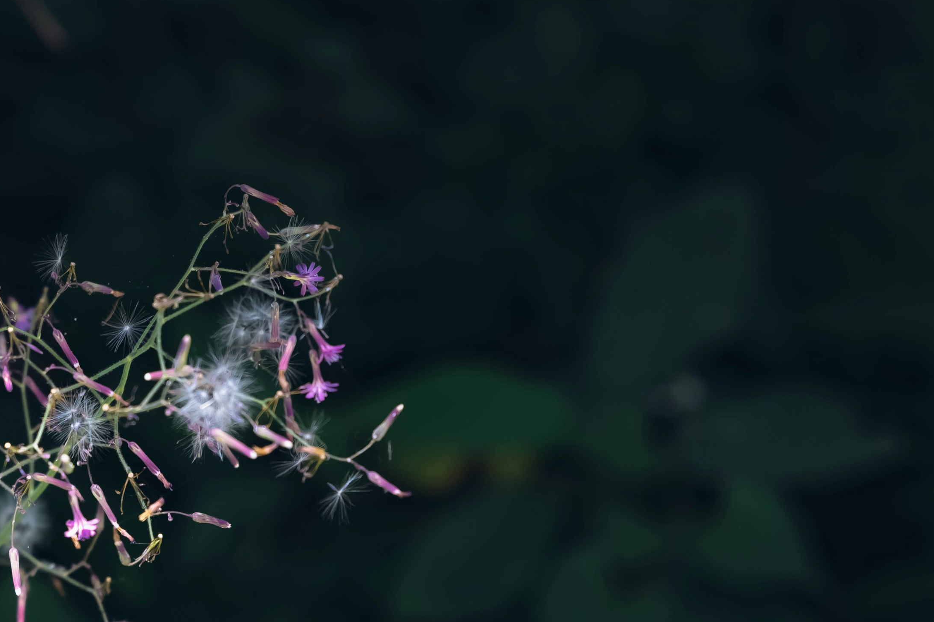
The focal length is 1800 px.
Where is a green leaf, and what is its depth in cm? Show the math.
Location: (461, 420)
Opposite edges: (336, 424), (573, 409)
Size in the image = √((573 − 336)² + (424 − 409)²) = 237 px
True size ≈ 6.8 cm
Depth = focal length × true size ÷ size in the image = 1800 × 6.8 ÷ 237 = 51.6 cm
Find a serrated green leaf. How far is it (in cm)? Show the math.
Location: (783, 438)
Opposite edges: (682, 435), (898, 443)
Size in the image = √((898 − 682)² + (443 − 435)²) = 216 px
True size ≈ 6.2 cm
Depth = focal length × true size ÷ size in the image = 1800 × 6.2 ÷ 216 = 51.7 cm
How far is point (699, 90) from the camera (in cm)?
56.7
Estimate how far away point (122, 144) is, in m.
0.55
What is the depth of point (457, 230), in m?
0.56
